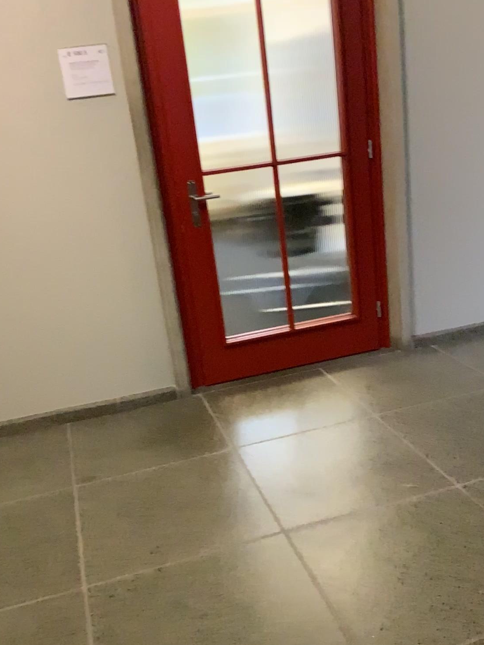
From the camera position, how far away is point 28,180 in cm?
322

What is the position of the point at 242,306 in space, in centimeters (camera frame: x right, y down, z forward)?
(1, -8, 373)

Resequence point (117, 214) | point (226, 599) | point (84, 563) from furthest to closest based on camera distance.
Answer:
point (117, 214) > point (84, 563) > point (226, 599)

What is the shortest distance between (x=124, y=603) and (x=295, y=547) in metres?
0.57

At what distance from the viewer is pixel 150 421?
341 centimetres

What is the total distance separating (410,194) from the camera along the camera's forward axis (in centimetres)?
375

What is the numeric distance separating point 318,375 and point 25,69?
6.62ft

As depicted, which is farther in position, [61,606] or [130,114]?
[130,114]

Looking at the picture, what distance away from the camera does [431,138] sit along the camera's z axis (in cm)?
370

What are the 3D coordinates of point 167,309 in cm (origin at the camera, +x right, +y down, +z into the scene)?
(-37, -6, 353)

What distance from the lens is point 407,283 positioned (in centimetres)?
388

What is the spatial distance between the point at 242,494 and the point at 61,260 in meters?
1.45

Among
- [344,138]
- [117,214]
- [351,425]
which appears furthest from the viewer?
[344,138]

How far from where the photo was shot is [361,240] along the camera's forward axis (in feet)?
12.5

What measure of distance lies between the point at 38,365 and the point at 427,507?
1.99 metres

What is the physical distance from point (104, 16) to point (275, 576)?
245 centimetres

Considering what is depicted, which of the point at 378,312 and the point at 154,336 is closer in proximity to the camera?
the point at 154,336

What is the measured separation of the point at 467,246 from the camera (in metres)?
3.93

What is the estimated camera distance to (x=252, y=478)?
2.78 m

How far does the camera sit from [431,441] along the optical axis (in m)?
2.87

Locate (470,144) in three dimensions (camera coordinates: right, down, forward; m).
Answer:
(1.23, -0.96, 3.77)

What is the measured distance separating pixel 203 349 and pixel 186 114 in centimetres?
117
